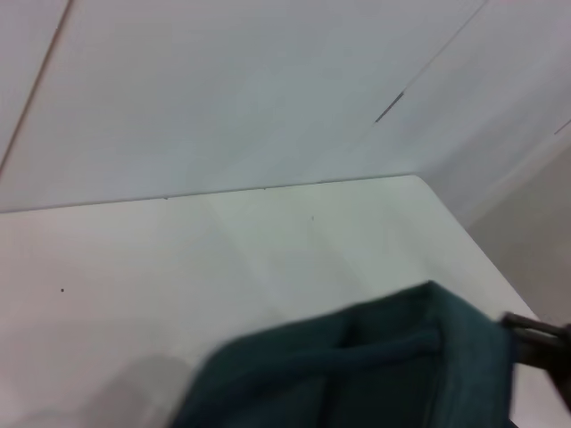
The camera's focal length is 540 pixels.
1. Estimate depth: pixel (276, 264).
51.7 cm
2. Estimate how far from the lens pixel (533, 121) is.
96.5 cm
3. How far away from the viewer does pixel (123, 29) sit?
30.1 cm
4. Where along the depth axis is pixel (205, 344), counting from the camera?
41.0 cm
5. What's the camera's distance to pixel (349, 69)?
46.6 cm
